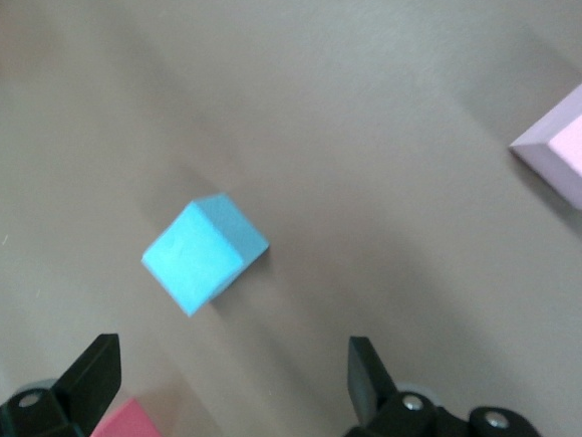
Compute the distance between the fingertips and the block at 211,244.
[A] 17.5 cm [B] 26.1 cm [C] 11.7 cm
=> [C] 11.7 cm
